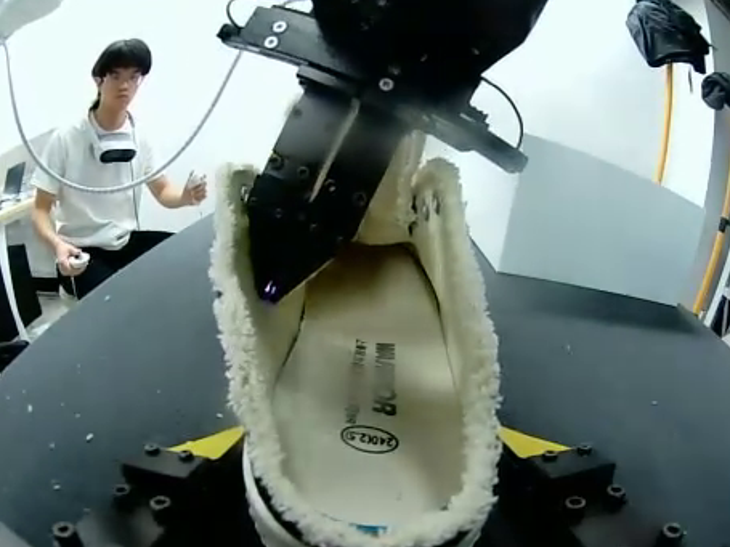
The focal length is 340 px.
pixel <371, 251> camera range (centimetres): 20.1
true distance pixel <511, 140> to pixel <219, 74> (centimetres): 142.9
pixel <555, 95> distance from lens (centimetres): 119.5
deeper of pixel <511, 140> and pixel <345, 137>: pixel <511, 140>
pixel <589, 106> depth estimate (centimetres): 118.4
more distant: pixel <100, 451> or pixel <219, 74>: pixel <219, 74>
